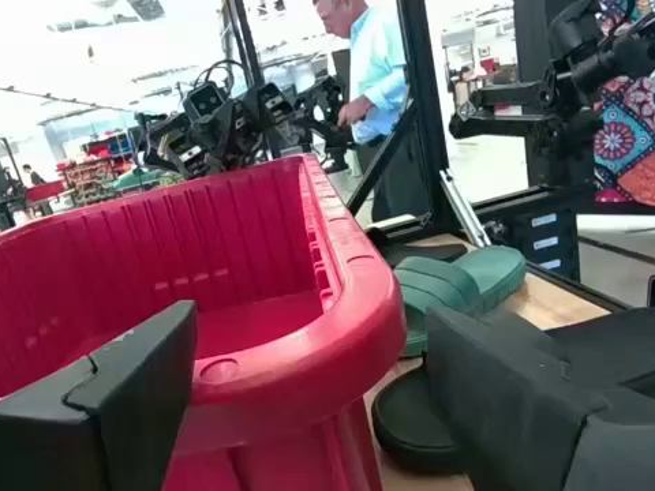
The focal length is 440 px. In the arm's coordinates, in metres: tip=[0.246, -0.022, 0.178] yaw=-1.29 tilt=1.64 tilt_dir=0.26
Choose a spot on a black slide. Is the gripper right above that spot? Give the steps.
Black slide: pixel (640, 349)
Going straight down, the gripper lands at: (326, 352)
Offset right in the picture ≈ 0.240 m
Offset up in the picture ≈ 0.213 m
Picture right, in the arm's axes = (cos(yaw), sin(yaw)) = (cos(-1.29), sin(-1.29)) = (0.277, -0.961)
Picture up, in the arm's axes = (-sin(yaw), cos(yaw)) = (0.961, 0.277)
Move = offset right * picture right + offset up * picture up = 0.240 * (0.277, -0.961) + 0.213 * (0.961, 0.277) = (0.271, -0.172) m
Target = tip + move = (0.246, -0.022) + (0.271, -0.172) = (0.517, -0.194) m
Length of the move = sqrt(0.271^2 + (-0.172)^2) = 0.321 m
Lined up (within 0.02 m)? 0.321 >= 0.02, so no
